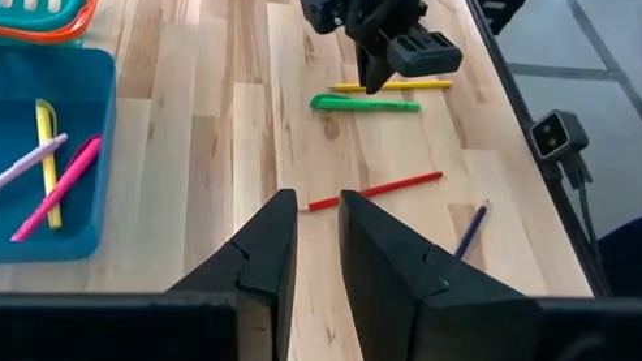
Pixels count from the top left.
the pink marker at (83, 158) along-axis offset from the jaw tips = 267 millimetres.
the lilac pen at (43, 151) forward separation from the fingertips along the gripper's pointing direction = 257 millimetres.
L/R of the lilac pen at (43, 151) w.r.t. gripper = Left.
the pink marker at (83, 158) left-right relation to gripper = Left.
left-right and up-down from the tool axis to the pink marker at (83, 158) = Left by 200 millimetres, down by 97 millimetres.
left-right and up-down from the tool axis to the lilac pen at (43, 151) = Left by 231 millimetres, down by 87 millimetres.
